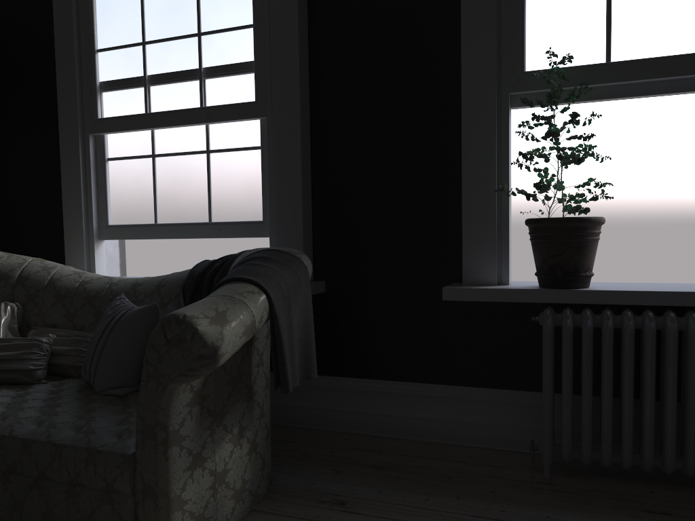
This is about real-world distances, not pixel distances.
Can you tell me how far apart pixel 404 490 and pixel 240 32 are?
277 cm

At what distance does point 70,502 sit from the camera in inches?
88.8

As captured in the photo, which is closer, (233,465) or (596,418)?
(233,465)

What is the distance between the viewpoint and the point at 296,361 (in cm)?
243

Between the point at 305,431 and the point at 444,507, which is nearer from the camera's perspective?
the point at 444,507

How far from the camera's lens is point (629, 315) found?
2.71 meters

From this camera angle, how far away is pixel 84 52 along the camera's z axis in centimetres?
406

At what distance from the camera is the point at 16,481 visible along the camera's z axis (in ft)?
7.79

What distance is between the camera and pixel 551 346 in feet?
9.31

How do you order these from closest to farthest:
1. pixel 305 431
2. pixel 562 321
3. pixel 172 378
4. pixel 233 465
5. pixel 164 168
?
pixel 172 378 < pixel 233 465 < pixel 562 321 < pixel 305 431 < pixel 164 168

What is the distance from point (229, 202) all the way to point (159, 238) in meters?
0.57

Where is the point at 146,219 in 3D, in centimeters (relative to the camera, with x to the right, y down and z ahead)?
(-136, -36, 406)

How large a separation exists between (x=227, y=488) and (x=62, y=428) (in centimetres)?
70

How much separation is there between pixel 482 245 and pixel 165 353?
5.84ft

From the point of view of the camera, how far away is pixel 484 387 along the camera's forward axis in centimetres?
334

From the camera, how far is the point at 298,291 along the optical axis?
8.26 ft

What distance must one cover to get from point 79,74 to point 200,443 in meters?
2.99

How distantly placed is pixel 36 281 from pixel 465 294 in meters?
2.52

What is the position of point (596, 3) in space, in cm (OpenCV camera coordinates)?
(122, -131, 293)

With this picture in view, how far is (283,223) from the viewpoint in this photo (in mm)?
3570

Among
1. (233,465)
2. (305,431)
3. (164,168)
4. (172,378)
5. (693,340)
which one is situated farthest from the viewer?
(164,168)

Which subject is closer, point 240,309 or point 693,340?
point 240,309

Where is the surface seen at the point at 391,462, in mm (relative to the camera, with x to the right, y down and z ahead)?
(228, 991, 3140)
